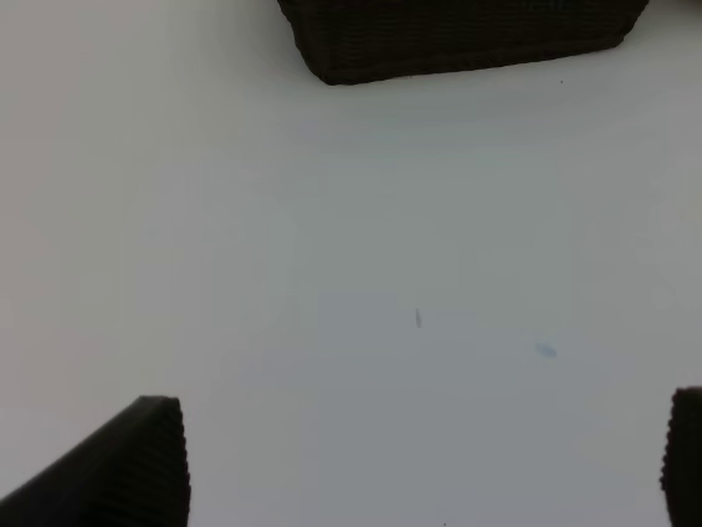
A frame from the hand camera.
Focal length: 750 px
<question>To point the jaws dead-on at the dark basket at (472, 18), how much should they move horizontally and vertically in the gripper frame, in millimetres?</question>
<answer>right 43, up 13</answer>
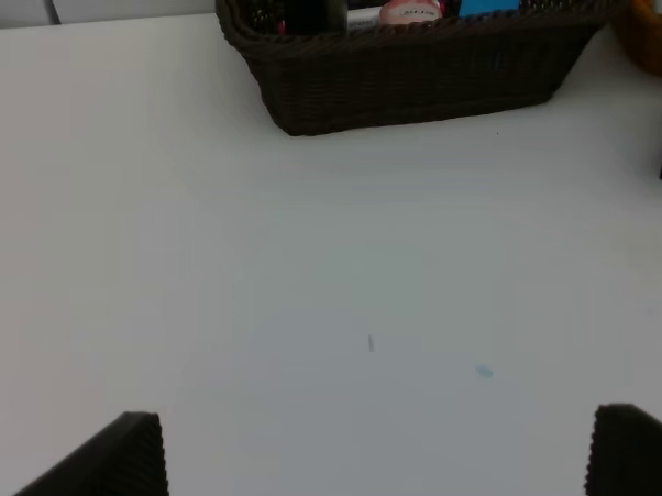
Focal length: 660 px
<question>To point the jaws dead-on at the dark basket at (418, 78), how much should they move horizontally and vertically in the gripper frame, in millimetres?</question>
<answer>right 43, up 12</answer>
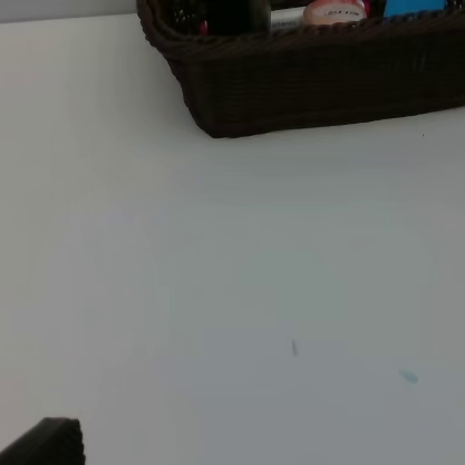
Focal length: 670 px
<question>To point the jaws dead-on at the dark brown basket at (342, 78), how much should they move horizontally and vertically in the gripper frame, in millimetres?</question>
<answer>right 43, up 13</answer>
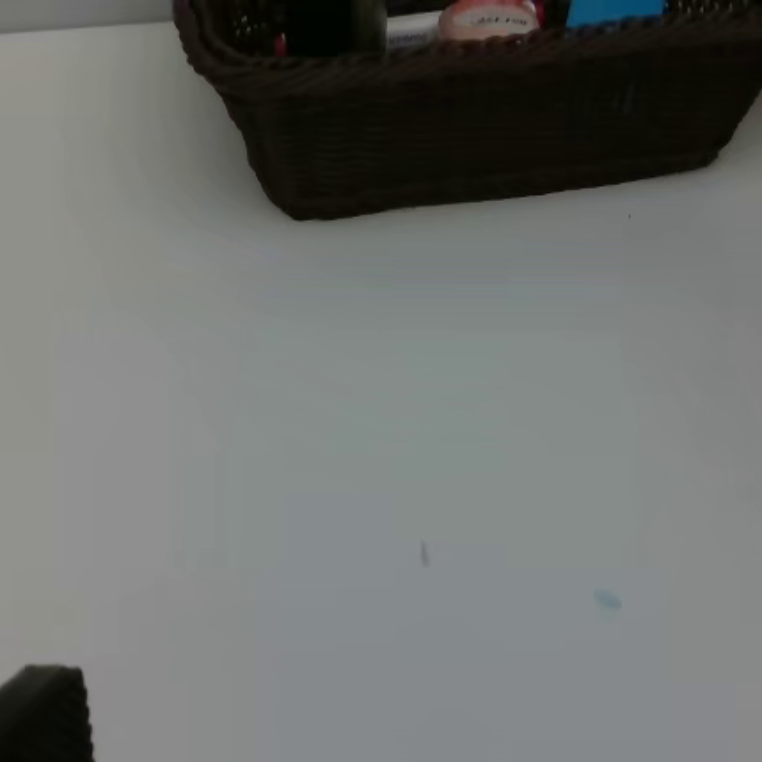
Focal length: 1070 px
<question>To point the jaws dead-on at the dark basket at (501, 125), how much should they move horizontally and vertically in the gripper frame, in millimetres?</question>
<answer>right 43, up 13</answer>
